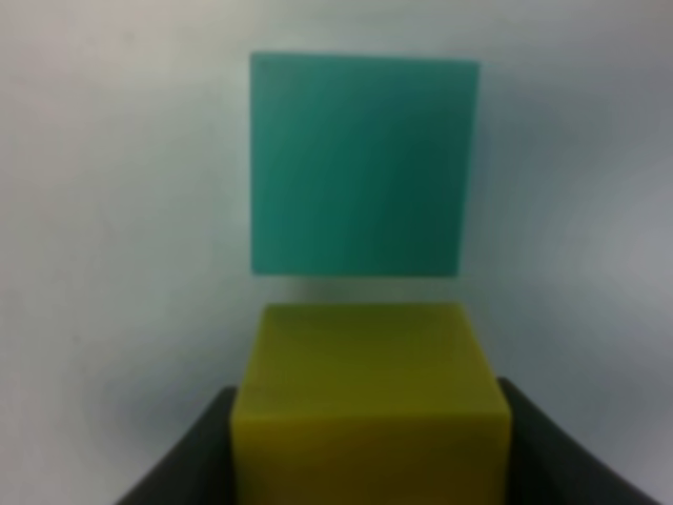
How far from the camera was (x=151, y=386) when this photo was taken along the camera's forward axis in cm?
16.3

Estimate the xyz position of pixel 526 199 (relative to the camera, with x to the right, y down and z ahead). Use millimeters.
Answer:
(47, -14, 156)

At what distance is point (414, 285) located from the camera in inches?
6.32

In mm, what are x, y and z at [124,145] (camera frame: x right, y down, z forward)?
(-47, -25, 144)

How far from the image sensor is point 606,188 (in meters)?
0.158

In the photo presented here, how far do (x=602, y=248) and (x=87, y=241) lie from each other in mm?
127

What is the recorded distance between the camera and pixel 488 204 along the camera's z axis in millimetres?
155

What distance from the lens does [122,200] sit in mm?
148

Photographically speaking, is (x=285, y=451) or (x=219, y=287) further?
(x=219, y=287)

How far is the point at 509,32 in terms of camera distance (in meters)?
0.145

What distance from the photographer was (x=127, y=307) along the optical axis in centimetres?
15.6

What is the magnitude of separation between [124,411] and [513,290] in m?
0.105

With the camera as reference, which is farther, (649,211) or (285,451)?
(649,211)

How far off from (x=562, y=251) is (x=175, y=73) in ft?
0.337

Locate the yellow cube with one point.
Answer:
(369, 400)

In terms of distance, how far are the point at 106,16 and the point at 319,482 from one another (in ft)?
0.341

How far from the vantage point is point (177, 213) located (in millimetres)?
150
